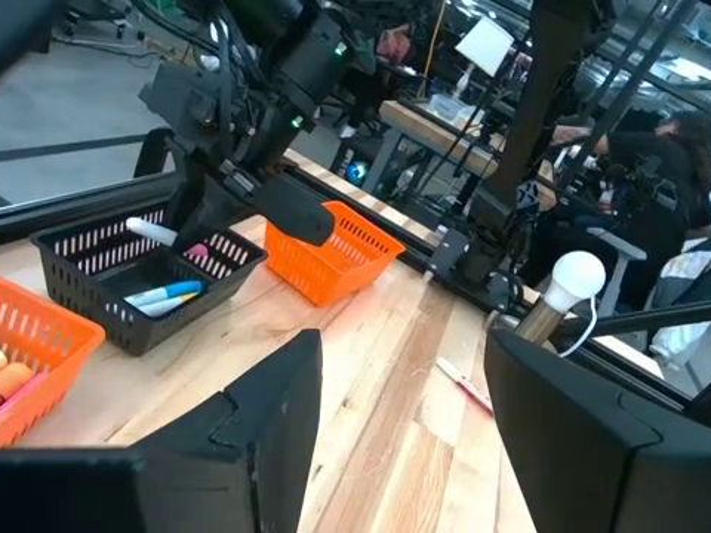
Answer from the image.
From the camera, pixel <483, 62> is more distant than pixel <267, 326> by 2097mm.
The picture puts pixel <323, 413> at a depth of 386mm.
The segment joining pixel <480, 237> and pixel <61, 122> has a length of 2576mm.
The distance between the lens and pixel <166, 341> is 378mm.
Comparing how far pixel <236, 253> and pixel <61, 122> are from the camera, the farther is pixel <61, 122>.
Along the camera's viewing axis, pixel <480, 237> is 661mm out.
